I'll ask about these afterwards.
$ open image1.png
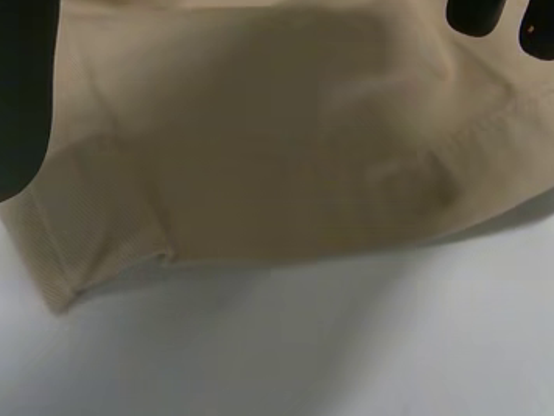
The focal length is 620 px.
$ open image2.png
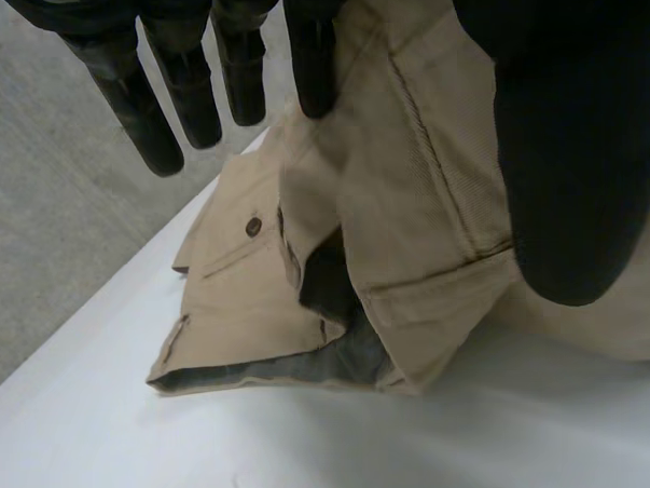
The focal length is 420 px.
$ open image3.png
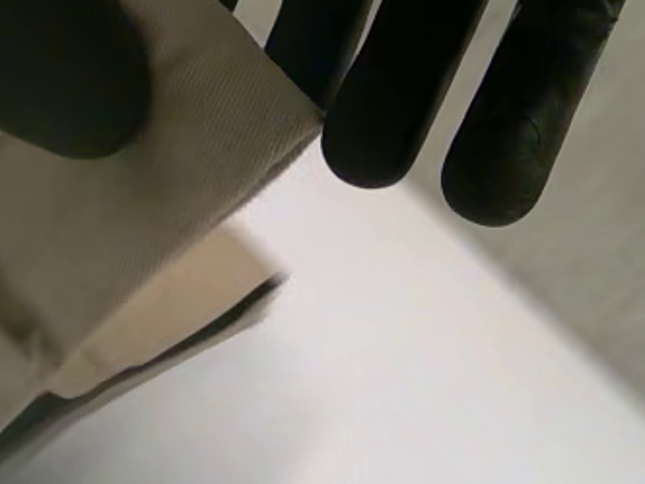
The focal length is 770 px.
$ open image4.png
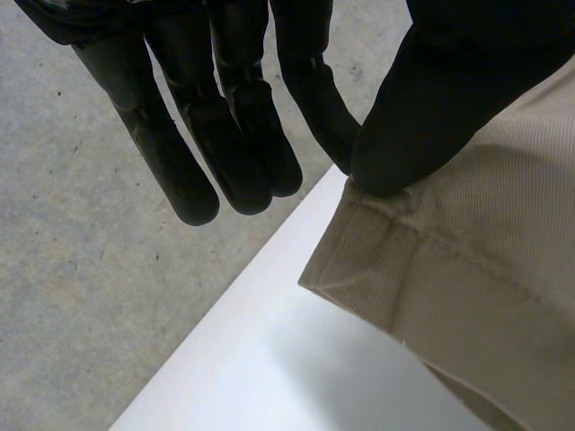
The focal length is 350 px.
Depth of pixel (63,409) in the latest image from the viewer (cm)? 42.1
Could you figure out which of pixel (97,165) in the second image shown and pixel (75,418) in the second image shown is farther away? pixel (97,165) in the second image shown
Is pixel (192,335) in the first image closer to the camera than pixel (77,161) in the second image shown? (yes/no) yes
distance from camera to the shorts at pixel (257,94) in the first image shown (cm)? 34.3
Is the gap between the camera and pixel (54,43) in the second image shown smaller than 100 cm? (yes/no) yes
